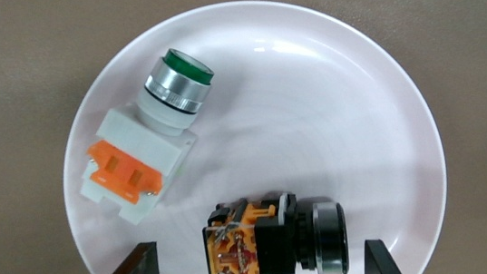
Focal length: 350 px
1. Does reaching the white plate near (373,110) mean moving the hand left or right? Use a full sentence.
Relative to the end effector, the white plate near (373,110) falls on the right.
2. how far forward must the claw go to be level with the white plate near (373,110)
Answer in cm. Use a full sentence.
Ignoring sideways offset, the white plate near (373,110) is ahead of the fingertips along the approach axis by 1.6 centimeters.
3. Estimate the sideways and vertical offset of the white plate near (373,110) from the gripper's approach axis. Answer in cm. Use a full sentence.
To line the gripper up with the white plate near (373,110) in its own frame, it should move 5.5 centimeters to the right and 6.3 centimeters up.
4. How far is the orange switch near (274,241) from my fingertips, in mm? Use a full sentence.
From the end effector fingertips to the orange switch near (274,241) it is 7 millimeters.
